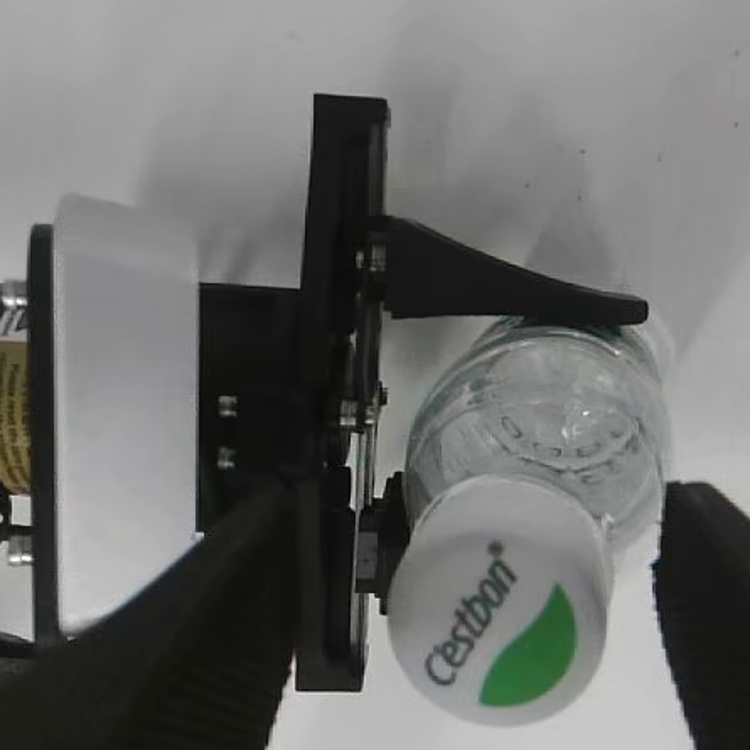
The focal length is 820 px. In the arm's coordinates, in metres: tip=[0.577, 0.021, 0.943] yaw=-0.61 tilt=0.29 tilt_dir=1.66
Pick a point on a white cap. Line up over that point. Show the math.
White cap: pixel (501, 590)
Going straight down, the gripper lands at: (479, 547)
Offset right in the image ≈ 0.005 m
Offset up in the image ≈ -0.003 m
Image right, in the arm's axes = (cos(yaw), sin(yaw)) = (cos(-0.61), sin(-0.61)) = (0.820, -0.573)
Image up, in the arm's axes = (-sin(yaw), cos(yaw)) = (0.573, 0.820)
Move = offset right × image right + offset up × image up = 0.005 × (0.820, -0.573) + (-0.003) × (0.573, 0.820) = (0.002, -0.005) m
New position = tip + move = (0.577, 0.021) + (0.002, -0.005) = (0.579, 0.016) m
Length of the move = √(0.002² + (-0.005)²) = 0.005 m
Already lined up (within 0.02 m)? 0.005 < 0.02, so yes
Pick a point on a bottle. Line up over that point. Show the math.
Bottle: pixel (538, 459)
Going straight down, the gripper lands at: (479, 547)
Offset right in the image ≈ 0.004 m
Offset up in the image ≈ -0.001 m
Image right, in the arm's axes = (cos(yaw), sin(yaw)) = (cos(-0.61), sin(-0.61)) = (0.820, -0.573)
Image up, in the arm's axes = (-sin(yaw), cos(yaw)) = (0.573, 0.820)
Move = offset right × image right + offset up × image up = 0.004 × (0.820, -0.573) + (-0.001) × (0.573, 0.820) = (0.003, -0.003) m
New position = tip + move = (0.577, 0.021) + (0.003, -0.003) = (0.580, 0.018) m
Length of the move = √(0.003² + (-0.003)²) = 0.004 m
Already lined up (within 0.02 m)? 0.004 < 0.02, so yes
